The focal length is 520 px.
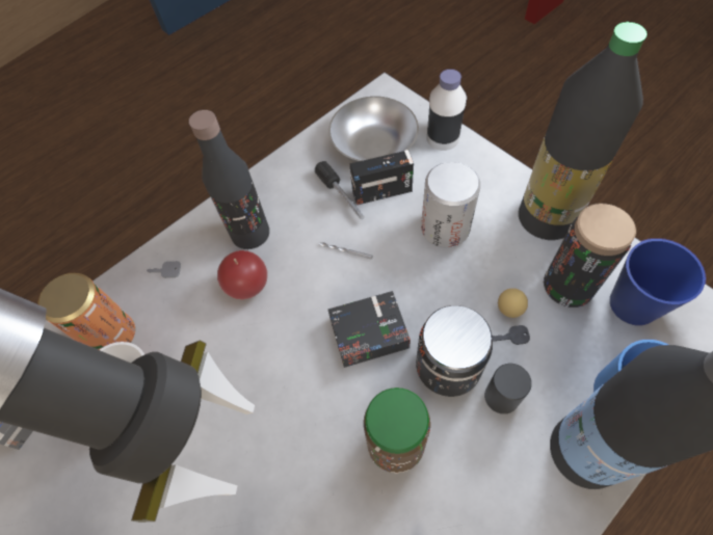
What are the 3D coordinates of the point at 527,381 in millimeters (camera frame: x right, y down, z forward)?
(198, 132, 593)

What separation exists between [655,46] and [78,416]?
105.13 inches

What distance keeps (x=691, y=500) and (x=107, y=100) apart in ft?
8.353

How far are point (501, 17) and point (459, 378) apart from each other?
2290mm

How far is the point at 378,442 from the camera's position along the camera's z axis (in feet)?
1.676

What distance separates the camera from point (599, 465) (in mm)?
509

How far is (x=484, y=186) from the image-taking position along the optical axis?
0.818 meters

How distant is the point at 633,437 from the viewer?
0.424 metres

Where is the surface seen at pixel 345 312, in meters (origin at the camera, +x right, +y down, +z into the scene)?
(-0.014, 0.060, 0.689)

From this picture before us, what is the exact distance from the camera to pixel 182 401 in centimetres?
27.3

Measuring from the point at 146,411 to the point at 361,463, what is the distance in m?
0.410

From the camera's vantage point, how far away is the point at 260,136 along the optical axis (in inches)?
83.22

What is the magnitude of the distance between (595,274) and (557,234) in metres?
0.139

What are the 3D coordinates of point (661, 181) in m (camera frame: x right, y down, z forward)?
(1.121, -0.317, 1.892)

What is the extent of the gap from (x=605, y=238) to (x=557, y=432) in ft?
0.756

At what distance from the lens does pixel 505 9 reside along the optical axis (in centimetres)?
242.9

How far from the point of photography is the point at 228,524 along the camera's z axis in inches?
23.49

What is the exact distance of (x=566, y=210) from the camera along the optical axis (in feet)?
2.287
